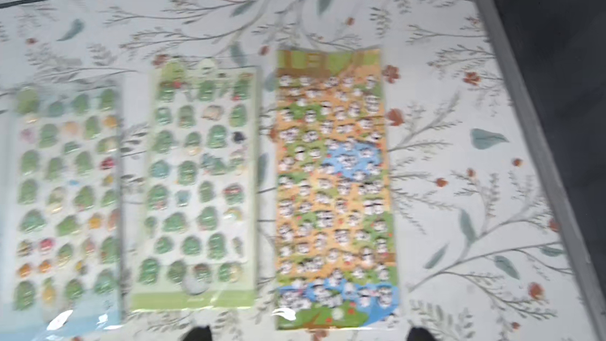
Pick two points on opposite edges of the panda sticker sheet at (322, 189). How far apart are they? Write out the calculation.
Physical size ≈ 9.5 cm
Endpoints: (277, 190), (388, 189)
Apparent size = √((388 - 277)² + (190 - 189)²) = 111 px
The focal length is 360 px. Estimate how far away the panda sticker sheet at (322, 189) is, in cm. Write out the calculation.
Distance = focal length × physical size / apparent size = 360 × 9.5 / 111 = 30.8 cm
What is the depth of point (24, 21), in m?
0.35
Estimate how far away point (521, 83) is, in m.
0.34
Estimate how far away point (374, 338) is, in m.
0.28
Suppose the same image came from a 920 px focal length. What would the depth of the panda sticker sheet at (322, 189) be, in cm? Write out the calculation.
Distance = focal length × physical size / apparent size = 920 × 9.5 / 111 = 78.7 cm
